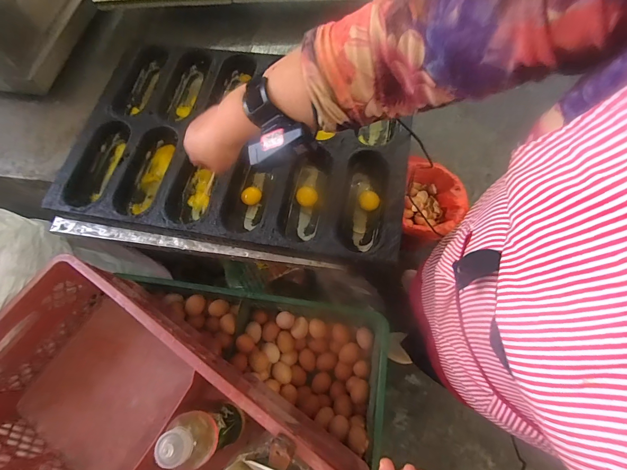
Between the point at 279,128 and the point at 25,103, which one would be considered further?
the point at 25,103

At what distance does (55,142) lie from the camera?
2.247 feet

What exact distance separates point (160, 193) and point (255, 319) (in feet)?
1.266

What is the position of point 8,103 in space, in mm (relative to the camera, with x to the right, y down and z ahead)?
(-707, -305, 737)

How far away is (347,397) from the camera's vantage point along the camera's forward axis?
705 mm

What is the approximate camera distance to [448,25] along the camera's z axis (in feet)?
0.712

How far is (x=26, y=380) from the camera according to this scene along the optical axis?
2.085 ft

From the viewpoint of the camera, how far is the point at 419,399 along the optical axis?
1.083m

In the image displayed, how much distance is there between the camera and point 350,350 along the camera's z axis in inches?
29.95

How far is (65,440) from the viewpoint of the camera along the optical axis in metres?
0.606

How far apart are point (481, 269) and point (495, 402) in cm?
18.3

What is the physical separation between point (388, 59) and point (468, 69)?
6.5cm

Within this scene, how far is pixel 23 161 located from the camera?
673 mm

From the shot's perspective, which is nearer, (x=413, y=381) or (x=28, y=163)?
(x=28, y=163)

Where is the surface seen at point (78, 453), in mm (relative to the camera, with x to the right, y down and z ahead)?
(-439, 409, 595)

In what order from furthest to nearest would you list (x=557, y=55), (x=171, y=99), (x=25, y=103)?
(x=25, y=103), (x=171, y=99), (x=557, y=55)

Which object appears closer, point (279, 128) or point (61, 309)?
point (279, 128)

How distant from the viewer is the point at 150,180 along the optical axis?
0.587m

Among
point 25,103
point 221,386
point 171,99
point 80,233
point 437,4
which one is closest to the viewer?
point 437,4

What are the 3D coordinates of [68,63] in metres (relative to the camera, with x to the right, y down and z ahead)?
(-0.571, -0.400, 0.743)

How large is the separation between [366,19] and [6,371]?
809mm

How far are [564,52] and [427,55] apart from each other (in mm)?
86

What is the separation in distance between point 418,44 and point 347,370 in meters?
0.708
